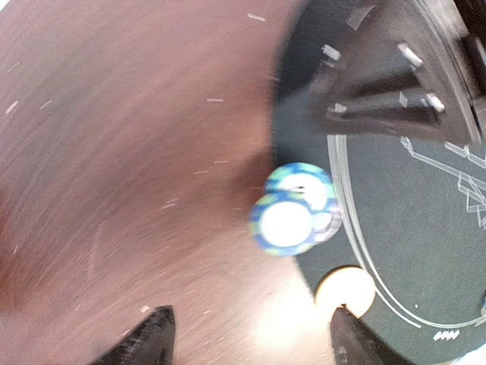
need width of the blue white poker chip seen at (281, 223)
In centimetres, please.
Just about 4.0cm.
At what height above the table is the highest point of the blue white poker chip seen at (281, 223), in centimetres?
It reaches 3.1cm.
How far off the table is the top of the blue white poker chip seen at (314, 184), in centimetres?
Its top is 2.8cm up.
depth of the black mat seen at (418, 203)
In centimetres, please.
Roughly 17.9cm.
